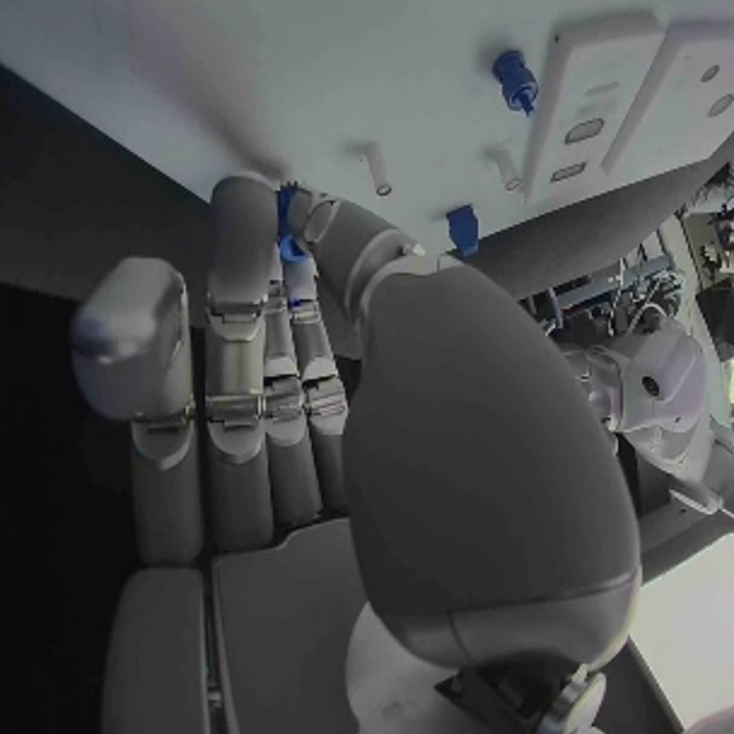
The spot at pixel x=602, y=78 is at a depth of 97 mm.
Depth comparison of the spot at pixel x=513, y=83 and the spot at pixel x=344, y=141: the farther is the spot at pixel x=344, y=141.
From the lens, the spot at pixel x=612, y=131 is about 137 mm away.
